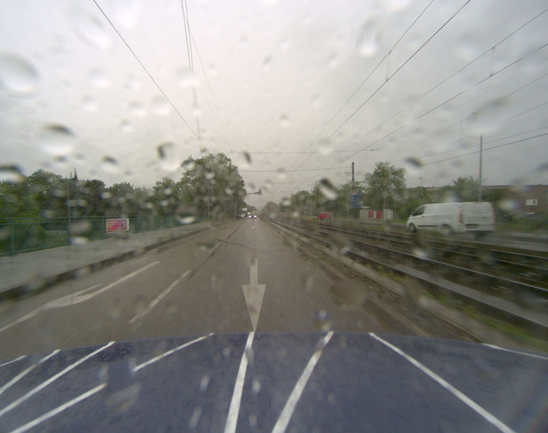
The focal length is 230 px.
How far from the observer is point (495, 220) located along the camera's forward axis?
485 inches

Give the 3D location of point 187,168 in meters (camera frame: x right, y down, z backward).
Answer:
(-17.65, -9.69, -45.63)

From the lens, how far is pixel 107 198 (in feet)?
224

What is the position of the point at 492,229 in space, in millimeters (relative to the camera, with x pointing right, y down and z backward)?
(10438, 607, -12373)

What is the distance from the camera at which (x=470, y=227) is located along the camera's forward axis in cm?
1285

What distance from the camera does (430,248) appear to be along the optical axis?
36.1 feet

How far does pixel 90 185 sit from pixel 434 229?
8759 cm

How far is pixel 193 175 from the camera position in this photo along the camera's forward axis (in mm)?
45412

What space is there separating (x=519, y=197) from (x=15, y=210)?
125 metres

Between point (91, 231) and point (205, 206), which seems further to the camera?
point (205, 206)

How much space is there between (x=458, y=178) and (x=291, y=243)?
4720 cm

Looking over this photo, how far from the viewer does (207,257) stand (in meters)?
8.84

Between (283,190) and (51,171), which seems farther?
(51,171)

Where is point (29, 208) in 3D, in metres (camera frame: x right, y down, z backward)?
(-32.70, -1.10, -28.07)

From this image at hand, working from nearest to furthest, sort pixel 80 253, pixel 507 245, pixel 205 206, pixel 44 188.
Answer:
pixel 80 253
pixel 507 245
pixel 205 206
pixel 44 188

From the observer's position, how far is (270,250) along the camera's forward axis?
33.5 feet

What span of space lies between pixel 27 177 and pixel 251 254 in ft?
317

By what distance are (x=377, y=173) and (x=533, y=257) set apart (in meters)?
53.5

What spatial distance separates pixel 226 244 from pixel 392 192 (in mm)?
55524

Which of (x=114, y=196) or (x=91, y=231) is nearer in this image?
(x=91, y=231)

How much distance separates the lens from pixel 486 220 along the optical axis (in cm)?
1237

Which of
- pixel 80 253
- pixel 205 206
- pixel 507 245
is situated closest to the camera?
pixel 80 253

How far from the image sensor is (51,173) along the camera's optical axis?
69.4 metres
